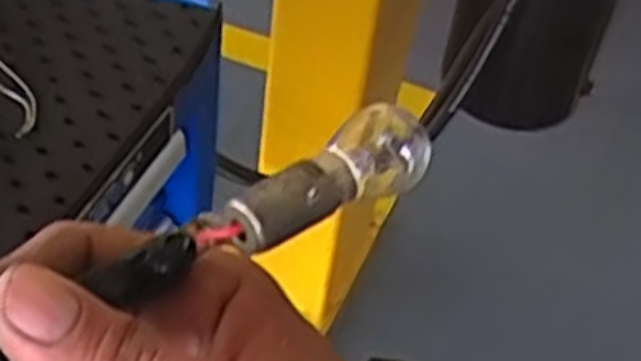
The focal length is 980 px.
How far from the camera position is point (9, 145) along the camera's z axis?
0.427 meters

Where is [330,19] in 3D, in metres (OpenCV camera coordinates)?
(0.011, -0.198, 1.213)

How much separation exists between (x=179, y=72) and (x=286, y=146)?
0.891 m

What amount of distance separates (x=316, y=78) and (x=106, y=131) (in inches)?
33.70

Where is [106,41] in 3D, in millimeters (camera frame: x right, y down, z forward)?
(-108, -70, 490)

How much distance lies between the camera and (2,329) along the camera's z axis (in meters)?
0.206

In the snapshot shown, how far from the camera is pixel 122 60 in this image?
48.1 centimetres

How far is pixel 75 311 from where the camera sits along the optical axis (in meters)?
0.212

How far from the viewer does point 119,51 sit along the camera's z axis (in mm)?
485

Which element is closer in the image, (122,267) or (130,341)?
(130,341)

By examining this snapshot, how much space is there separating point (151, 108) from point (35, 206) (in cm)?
8.0

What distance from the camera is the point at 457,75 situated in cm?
116.2

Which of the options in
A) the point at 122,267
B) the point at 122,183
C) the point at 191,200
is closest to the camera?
the point at 122,267

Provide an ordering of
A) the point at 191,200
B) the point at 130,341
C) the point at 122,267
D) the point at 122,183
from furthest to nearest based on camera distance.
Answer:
the point at 191,200 > the point at 122,183 > the point at 122,267 > the point at 130,341

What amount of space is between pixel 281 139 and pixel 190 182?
0.804 metres

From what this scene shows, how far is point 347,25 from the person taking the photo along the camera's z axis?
3.975ft

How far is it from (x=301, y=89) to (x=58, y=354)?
3.660ft

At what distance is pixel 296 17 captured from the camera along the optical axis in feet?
4.033

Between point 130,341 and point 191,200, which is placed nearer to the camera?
point 130,341

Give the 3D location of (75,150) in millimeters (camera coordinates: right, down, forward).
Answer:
(-109, -14, 430)

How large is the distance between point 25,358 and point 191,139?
13.10 inches

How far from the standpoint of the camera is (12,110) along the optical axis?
0.443 m

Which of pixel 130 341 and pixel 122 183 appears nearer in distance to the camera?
pixel 130 341
